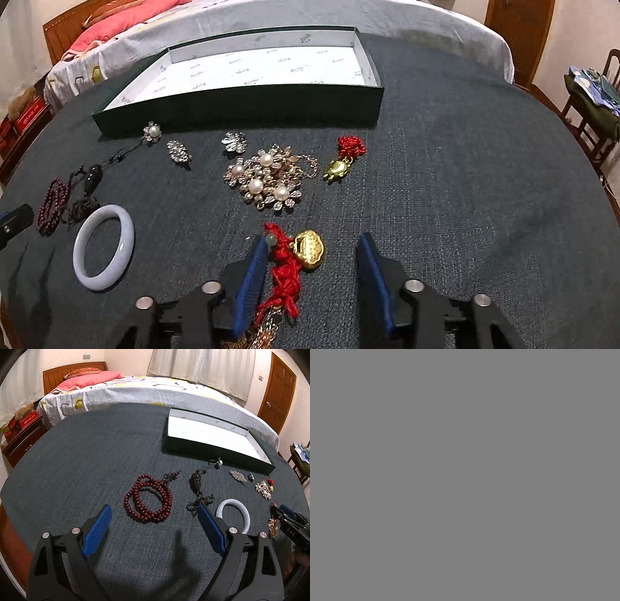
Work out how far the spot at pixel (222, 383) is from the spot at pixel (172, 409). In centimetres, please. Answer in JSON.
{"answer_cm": 174.4}
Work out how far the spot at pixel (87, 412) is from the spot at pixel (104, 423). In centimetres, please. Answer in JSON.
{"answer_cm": 17.1}
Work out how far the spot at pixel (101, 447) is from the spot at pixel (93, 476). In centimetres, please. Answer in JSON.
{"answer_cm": 8.1}
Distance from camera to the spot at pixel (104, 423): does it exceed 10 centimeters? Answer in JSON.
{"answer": true}
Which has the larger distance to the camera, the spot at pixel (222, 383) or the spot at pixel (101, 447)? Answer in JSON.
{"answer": "spot at pixel (222, 383)"}
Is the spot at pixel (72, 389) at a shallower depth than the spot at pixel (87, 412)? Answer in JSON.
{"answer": false}
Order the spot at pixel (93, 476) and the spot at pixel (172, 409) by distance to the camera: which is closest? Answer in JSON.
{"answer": "spot at pixel (93, 476)"}
